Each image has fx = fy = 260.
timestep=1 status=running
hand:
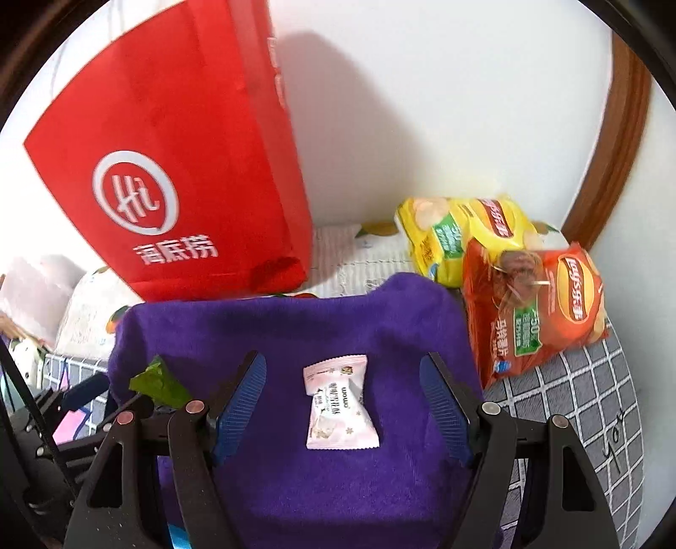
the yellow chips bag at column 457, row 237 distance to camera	223 millimeters.
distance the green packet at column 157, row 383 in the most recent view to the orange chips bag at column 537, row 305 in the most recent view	323 millimeters.
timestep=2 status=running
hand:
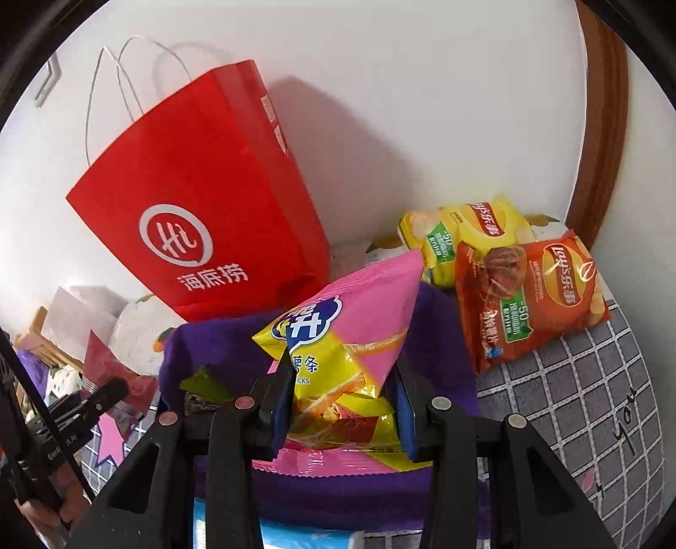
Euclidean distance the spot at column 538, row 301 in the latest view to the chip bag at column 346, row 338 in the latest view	204 millimeters.
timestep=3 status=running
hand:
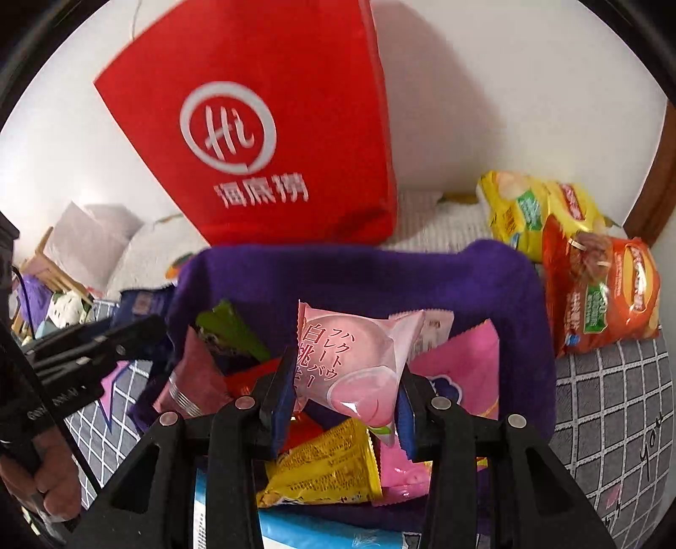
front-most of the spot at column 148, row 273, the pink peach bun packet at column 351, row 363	The pink peach bun packet at column 351, row 363.
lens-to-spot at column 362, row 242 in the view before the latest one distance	373 millimeters.
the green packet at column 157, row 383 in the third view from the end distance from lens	166 millimeters.
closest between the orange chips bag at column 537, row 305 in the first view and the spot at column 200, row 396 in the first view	The orange chips bag at column 537, row 305 in the first view.
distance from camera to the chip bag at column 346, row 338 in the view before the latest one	91 millimeters.
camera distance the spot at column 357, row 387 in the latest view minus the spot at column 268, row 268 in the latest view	-152 millimeters.
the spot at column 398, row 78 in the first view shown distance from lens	191 millimeters.
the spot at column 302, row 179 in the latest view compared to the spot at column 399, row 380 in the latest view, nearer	The spot at column 399, row 380 in the latest view.
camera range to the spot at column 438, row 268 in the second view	255 millimeters.
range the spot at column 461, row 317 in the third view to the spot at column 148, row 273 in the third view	428 millimeters.
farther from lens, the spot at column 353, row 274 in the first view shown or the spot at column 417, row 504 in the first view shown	The spot at column 353, row 274 in the first view shown.
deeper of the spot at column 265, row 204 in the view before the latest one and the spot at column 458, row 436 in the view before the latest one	The spot at column 265, row 204 in the view before the latest one.
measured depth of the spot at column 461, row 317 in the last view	195 millimeters.
